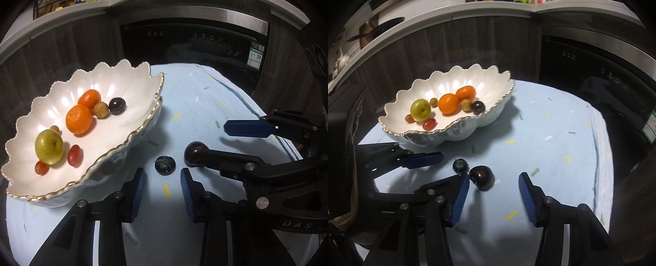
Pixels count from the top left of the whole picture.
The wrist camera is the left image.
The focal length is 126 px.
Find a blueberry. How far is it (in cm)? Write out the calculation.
Location: (165, 165)
Edges: (154, 165), (176, 165)
Apparent size = 176 − 154 = 22 px
True size ≈ 2.2 cm
Distance = focal length × true size / apparent size = 126 × 2.2 / 22 = 12.6 cm
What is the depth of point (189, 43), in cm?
33.2
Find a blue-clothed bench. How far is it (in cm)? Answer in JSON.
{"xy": [197, 98], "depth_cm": 21.8}
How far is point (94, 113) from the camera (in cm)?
17.3
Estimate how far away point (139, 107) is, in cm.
17.7
